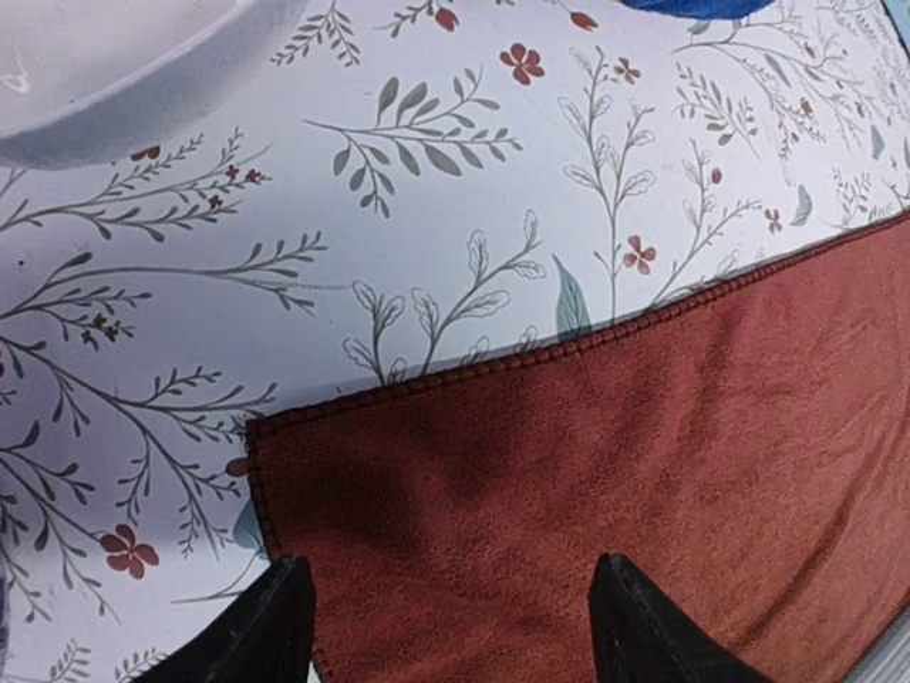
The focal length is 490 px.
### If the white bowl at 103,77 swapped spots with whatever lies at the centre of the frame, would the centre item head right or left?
left

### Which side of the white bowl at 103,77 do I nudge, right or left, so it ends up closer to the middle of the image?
left

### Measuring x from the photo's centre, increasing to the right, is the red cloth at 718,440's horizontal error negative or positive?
positive

